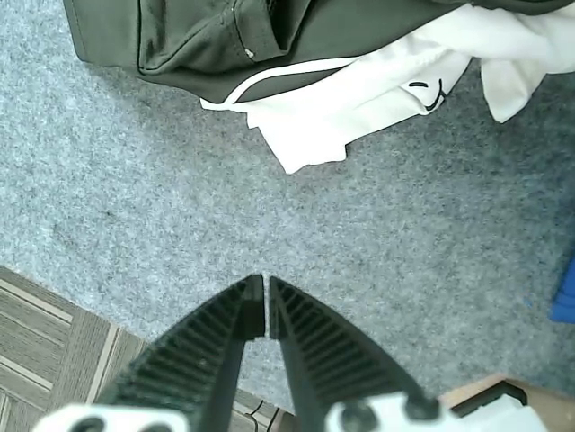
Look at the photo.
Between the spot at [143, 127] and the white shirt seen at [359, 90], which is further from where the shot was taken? The spot at [143, 127]
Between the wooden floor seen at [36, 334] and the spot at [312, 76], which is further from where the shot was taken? The wooden floor seen at [36, 334]
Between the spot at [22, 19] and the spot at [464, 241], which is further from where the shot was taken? The spot at [22, 19]
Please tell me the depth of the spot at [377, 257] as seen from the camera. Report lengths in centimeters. 25.1 cm
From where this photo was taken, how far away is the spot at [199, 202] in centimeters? 27.1 cm
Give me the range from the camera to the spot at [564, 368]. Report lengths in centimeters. 23.7 cm
